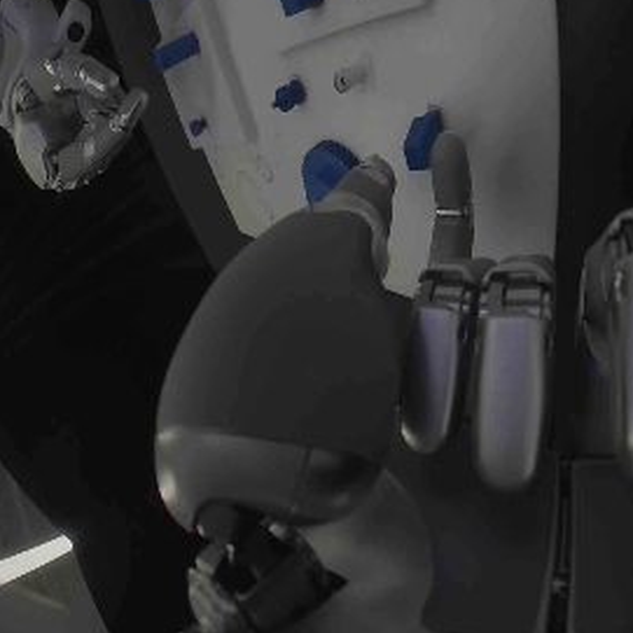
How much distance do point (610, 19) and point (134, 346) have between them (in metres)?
1.338

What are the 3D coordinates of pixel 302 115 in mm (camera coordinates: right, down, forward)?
(-14, -111, 203)

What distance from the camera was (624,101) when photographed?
2.62 inches

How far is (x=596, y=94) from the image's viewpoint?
74mm

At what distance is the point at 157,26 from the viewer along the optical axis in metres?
0.301

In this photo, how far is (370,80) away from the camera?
0.479 feet

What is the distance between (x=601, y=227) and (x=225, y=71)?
0.897ft

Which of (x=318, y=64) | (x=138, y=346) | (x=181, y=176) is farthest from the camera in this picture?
(x=138, y=346)

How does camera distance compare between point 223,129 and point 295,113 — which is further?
point 223,129

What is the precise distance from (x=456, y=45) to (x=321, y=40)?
0.278 feet

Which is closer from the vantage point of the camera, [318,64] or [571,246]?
[571,246]

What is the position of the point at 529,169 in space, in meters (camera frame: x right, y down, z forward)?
(0.094, -0.050, 0.111)

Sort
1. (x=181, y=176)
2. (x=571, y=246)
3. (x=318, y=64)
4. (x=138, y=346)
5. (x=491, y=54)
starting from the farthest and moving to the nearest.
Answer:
(x=138, y=346)
(x=181, y=176)
(x=318, y=64)
(x=571, y=246)
(x=491, y=54)

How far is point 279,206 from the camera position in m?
0.301

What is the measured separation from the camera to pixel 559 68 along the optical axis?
78 mm

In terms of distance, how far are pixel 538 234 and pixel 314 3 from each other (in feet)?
0.485

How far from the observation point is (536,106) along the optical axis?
93 millimetres

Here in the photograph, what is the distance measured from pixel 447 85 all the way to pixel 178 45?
22.1 cm

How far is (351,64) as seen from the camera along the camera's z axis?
14.5cm

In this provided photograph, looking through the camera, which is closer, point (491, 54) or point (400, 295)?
point (491, 54)

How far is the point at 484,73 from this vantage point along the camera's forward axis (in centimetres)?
10.1

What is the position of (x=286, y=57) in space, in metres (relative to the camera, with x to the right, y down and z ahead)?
(-0.026, -0.134, 0.180)

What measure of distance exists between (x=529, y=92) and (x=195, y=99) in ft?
0.987
